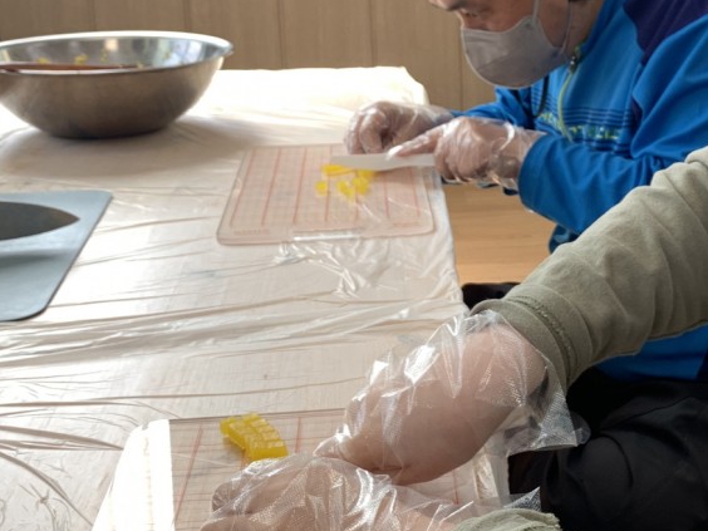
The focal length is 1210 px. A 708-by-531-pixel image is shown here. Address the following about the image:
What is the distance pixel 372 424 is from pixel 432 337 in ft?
0.35

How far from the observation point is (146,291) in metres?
1.04

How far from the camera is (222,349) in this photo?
92 centimetres

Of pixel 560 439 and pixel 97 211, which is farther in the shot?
pixel 97 211

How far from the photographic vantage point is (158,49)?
5.73ft

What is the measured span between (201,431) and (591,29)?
2.67 feet

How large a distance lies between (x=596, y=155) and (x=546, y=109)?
0.93 feet

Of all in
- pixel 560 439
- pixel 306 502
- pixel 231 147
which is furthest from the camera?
pixel 231 147

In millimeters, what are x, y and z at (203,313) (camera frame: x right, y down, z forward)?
(-117, 37, 988)

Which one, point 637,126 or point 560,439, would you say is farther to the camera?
point 637,126

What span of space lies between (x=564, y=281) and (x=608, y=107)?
618mm

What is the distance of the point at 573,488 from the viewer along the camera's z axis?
1121 millimetres

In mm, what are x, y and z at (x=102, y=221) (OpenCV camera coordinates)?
(-249, -46, 1245)

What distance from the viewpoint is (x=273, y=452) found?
738mm

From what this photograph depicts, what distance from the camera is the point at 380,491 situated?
634mm

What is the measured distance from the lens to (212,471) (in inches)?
29.1

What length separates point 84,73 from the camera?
1.46 m

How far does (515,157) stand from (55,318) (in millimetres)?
560

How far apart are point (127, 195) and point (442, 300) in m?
0.48

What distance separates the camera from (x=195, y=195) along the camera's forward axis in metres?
1.32

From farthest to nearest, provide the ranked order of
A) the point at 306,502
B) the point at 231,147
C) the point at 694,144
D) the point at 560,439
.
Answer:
the point at 231,147
the point at 694,144
the point at 560,439
the point at 306,502

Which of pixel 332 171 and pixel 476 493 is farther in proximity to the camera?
pixel 332 171

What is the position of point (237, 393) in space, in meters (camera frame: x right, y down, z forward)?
(-0.08, 0.09, 0.84)
